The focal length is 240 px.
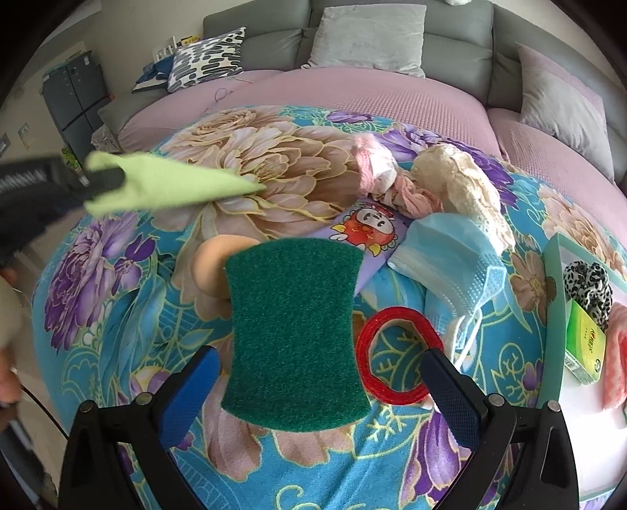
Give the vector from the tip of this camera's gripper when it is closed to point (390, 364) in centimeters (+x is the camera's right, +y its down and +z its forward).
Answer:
(4.4, 1.7, 0.9)

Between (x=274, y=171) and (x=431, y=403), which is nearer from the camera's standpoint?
(x=431, y=403)

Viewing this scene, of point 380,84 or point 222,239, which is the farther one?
point 380,84

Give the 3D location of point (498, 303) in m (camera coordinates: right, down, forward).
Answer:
(0.138, 0.020, 0.146)

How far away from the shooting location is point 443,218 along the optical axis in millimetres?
138

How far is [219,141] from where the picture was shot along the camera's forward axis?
296 mm

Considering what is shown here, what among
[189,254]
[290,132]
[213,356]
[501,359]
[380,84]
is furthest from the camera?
[380,84]

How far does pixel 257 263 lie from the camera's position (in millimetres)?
124

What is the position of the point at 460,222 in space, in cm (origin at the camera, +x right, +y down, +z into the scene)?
(8.7, -3.3, 12.6)

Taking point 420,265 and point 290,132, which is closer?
point 420,265

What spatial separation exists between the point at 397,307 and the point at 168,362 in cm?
16.3

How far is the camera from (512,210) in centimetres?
19.2

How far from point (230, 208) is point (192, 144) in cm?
20.3

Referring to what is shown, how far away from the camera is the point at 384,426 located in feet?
0.389

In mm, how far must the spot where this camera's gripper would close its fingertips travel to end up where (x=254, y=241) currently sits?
76

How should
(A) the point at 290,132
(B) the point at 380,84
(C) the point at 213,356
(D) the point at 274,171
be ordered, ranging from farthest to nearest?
(B) the point at 380,84, (A) the point at 290,132, (D) the point at 274,171, (C) the point at 213,356

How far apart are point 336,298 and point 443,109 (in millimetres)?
488

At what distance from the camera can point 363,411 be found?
99 millimetres

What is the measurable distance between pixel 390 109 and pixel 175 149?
0.378 metres

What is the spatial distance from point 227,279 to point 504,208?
0.270 m

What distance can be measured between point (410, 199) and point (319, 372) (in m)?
0.133

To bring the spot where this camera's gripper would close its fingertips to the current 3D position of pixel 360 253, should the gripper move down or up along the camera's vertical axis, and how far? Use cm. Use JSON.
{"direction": "up", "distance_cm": 4.9}

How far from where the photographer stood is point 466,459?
9.7cm

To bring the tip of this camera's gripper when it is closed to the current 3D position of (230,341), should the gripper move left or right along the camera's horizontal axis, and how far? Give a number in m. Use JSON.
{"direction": "left", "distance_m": 0.061}

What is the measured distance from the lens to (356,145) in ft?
0.499

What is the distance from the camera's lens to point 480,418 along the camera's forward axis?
5.5 centimetres

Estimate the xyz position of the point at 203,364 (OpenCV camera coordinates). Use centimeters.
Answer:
(-4.9, 3.8, 9.2)
